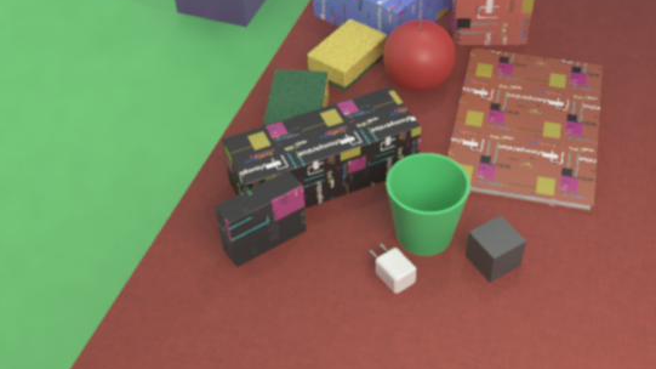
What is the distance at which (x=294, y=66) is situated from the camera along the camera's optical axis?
1.04 m

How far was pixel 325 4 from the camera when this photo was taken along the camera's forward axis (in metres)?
1.08

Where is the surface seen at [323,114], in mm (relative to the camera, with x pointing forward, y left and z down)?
(880, 5, -72)

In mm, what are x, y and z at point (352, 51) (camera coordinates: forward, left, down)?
(1003, -29, -157)

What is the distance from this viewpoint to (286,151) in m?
0.85

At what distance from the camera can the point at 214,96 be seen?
6.378ft

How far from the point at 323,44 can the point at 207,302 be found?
1.201 feet

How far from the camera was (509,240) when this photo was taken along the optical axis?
79.1cm

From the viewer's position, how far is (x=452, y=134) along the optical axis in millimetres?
933

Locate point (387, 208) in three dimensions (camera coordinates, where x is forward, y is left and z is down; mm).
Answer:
(876, -62, 25)

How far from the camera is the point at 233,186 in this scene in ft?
2.92

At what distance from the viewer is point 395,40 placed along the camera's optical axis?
95.8 cm

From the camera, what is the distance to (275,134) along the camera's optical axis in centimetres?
86.3

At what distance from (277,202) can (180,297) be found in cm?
13.0
